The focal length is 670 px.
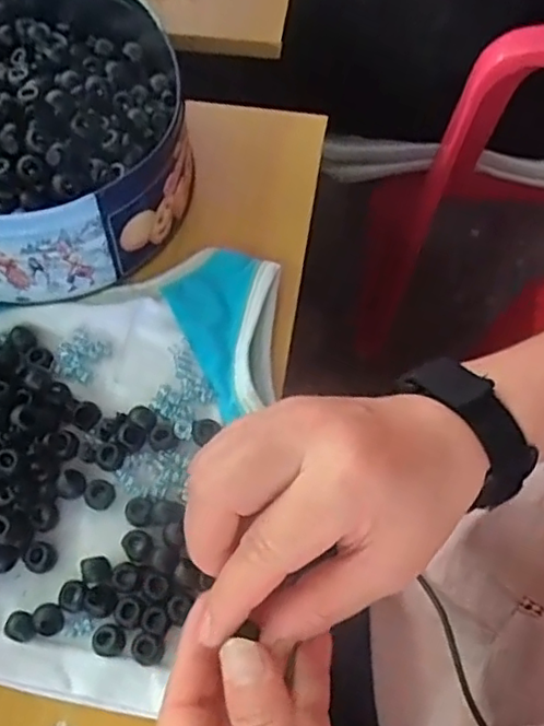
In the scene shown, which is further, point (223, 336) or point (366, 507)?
point (223, 336)

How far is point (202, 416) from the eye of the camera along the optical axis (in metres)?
0.361

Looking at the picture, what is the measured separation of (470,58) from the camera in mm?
601

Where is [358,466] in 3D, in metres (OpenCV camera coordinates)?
(0.030, 0.037, 0.234)

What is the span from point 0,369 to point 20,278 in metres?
0.051

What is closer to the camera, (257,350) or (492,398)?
(492,398)

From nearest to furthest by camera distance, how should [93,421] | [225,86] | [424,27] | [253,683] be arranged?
[253,683] → [93,421] → [424,27] → [225,86]

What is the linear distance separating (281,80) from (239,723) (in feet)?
1.960

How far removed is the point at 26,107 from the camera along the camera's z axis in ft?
1.252

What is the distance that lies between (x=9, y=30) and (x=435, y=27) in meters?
0.349

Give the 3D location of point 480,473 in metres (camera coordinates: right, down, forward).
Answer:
(0.087, 0.047, 0.279)

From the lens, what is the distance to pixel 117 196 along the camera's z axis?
35.7 cm

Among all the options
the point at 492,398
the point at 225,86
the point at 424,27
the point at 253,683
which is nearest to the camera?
the point at 253,683

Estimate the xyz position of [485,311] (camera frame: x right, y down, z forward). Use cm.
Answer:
(30.0, -6.9, 97.1)

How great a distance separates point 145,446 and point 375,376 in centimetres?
71.9

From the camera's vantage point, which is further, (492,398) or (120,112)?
(120,112)

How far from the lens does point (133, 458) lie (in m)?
0.348

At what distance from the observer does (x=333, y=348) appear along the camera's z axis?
1.010m

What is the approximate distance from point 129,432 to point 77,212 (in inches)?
4.48

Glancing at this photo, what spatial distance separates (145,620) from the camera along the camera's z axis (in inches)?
12.13

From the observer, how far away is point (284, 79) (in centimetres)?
67.3

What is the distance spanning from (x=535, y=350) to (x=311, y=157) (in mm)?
207

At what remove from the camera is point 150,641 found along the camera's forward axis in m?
0.303
